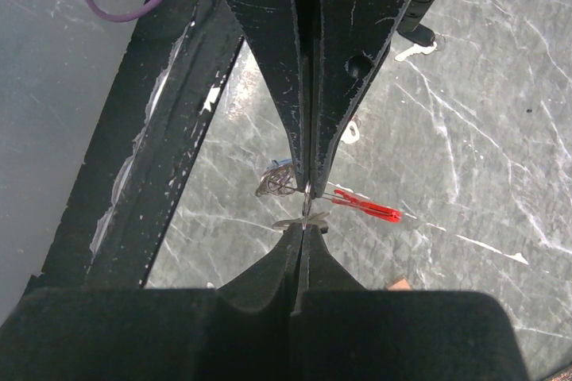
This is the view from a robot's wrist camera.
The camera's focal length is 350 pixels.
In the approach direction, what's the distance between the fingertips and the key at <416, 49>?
31.6 centimetres
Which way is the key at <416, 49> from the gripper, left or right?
Right
